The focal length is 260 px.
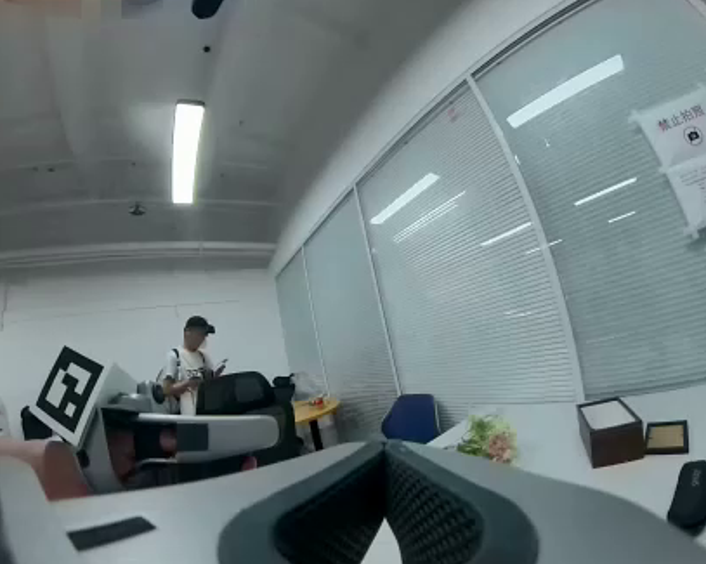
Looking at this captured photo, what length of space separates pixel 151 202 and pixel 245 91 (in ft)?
5.47

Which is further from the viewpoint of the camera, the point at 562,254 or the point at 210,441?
the point at 562,254

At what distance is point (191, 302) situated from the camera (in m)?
3.32

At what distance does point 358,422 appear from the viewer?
83.75 inches

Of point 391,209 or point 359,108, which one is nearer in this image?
point 391,209

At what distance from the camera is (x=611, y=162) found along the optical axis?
67.9 centimetres

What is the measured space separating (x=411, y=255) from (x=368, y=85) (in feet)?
5.04

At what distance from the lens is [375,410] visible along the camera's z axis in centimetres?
190.7

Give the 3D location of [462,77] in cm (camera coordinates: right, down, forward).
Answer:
(56.5, -115.6, 121.1)

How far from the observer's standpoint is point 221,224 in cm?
365.6

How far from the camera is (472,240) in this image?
3.996 feet

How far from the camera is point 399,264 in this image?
65.85 inches

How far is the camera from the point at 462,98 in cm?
124.6

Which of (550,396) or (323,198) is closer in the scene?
(550,396)

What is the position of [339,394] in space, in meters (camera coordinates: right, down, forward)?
(-0.149, 1.078, 2.387)

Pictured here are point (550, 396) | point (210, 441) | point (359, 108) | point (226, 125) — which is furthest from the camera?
point (226, 125)

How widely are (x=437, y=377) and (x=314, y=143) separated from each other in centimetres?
261.3

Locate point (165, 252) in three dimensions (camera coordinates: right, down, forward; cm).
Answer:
(-234.8, -41.2, 301.4)

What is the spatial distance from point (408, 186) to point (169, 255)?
10.267 ft

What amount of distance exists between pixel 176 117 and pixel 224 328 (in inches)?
101.46

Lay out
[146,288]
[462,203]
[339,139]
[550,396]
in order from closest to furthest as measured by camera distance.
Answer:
[550,396] < [462,203] < [339,139] < [146,288]

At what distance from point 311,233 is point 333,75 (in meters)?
1.61

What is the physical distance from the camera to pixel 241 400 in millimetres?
1083
